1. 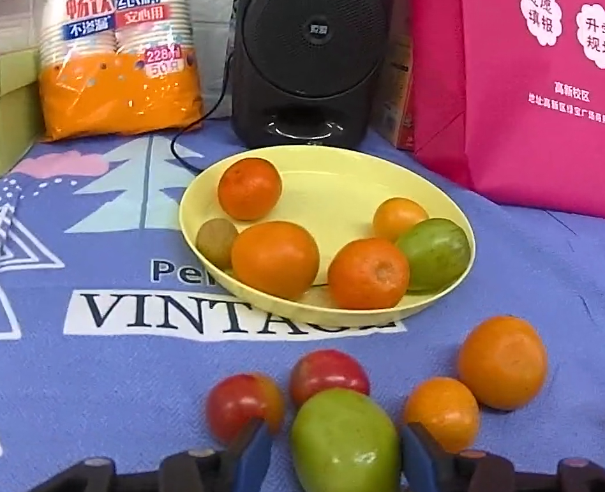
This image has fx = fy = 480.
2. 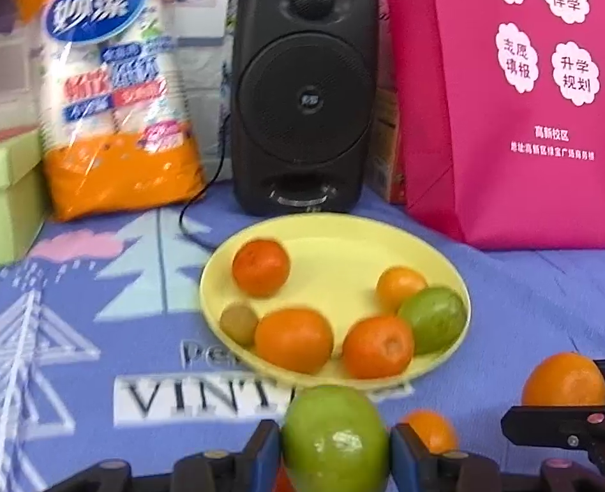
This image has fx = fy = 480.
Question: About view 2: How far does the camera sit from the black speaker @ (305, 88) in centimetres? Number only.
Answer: 39.4

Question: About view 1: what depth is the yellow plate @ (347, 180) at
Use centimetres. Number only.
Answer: 36.8

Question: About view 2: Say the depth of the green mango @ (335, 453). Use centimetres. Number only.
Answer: 12.6

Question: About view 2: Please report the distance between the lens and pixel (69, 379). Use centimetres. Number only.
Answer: 24.3

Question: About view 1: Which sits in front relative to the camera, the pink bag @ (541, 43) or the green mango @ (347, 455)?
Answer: green mango

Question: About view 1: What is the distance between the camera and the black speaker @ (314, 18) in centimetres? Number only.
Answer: 35.9

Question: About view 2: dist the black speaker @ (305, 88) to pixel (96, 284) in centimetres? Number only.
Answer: 23.2

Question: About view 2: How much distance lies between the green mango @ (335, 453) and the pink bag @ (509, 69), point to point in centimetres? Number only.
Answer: 40.4

